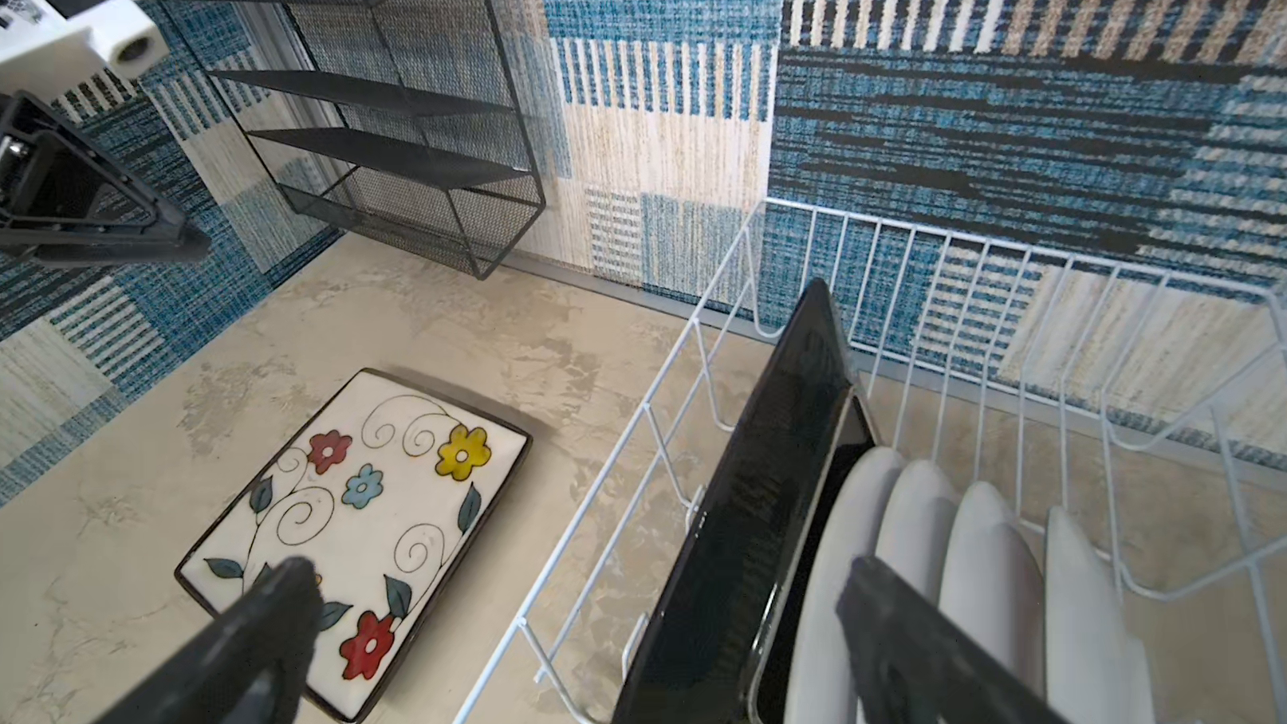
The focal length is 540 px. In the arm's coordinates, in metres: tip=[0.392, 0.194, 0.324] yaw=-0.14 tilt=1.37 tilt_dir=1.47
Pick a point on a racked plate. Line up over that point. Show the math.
Racked plate: at (761, 478)
Going straight down, the gripper lands: below the picture
Error right in the picture ~ 0.055 m
Error up in the picture ~ 0.081 m
Picture right, in the arm's axes = (cos(yaw), sin(yaw)) = (cos(-0.14), sin(-0.14)) = (0.990, -0.140)
Picture up, in the arm's axes = (-sin(yaw), cos(yaw)) = (0.140, 0.990)
Move = error right * picture right + error up * picture up = 0.055 * (0.990, -0.140) + 0.081 * (0.140, 0.990) = (0.066, 0.072) m
Target = tip + move = (0.392, 0.194) + (0.066, 0.072) = (0.458, 0.266) m
Length of the move = sqrt(0.066**2 + 0.072**2) = 0.098 m
Lined up to begin with (within 0.02 m)? 0.098 >= 0.02, so no
